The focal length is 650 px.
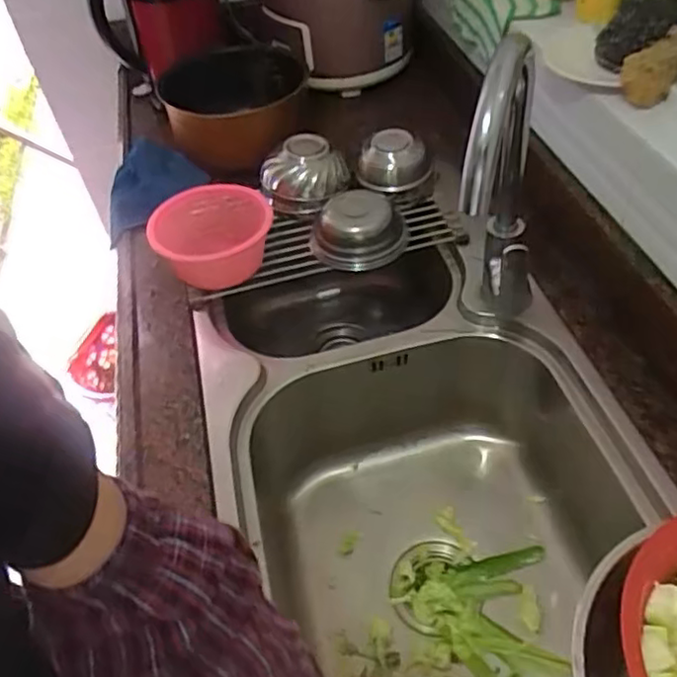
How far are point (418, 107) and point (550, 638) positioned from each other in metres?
0.783

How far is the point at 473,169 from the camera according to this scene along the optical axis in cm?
48.9

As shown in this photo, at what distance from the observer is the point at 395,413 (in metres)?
0.841

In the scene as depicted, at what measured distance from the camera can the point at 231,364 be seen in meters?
0.753

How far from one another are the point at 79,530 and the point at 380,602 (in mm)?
546

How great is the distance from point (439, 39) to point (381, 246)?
422mm

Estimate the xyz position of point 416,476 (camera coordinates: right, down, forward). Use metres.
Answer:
(0.103, 0.182, 0.864)

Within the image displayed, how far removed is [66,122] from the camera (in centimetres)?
128.4

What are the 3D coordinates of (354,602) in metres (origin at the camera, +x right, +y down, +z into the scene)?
(0.019, 0.303, 0.763)

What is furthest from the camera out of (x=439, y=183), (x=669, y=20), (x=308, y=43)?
(x=308, y=43)

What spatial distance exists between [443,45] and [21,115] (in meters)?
2.058

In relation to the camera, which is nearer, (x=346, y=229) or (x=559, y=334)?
(x=559, y=334)

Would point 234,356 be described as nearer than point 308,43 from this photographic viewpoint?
Yes

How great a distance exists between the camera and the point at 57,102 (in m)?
1.246

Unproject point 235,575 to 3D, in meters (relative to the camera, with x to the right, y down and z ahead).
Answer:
(-0.060, 0.139, 0.390)

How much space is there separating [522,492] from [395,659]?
0.250 metres

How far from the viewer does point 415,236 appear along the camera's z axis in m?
0.841

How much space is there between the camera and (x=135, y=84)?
111.6 centimetres

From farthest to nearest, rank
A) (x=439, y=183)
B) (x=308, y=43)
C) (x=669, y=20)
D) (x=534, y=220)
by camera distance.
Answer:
(x=308, y=43), (x=439, y=183), (x=534, y=220), (x=669, y=20)

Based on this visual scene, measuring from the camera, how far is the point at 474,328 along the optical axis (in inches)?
30.34

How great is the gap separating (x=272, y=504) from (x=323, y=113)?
65.8 centimetres

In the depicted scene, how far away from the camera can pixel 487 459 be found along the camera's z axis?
852mm

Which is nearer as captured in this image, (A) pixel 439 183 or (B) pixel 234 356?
(B) pixel 234 356
